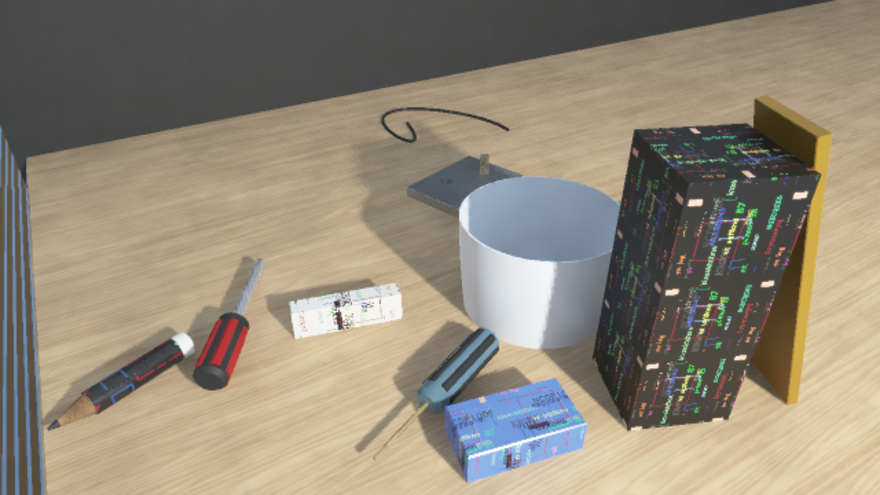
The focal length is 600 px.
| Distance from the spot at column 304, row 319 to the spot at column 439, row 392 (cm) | 12 |
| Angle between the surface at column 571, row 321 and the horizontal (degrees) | 86 |
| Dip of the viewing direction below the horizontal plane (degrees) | 33 |
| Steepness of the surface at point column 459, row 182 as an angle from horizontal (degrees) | 0 |
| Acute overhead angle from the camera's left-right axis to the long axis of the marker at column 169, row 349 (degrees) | 53 |
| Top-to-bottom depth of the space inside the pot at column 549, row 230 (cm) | 7 |
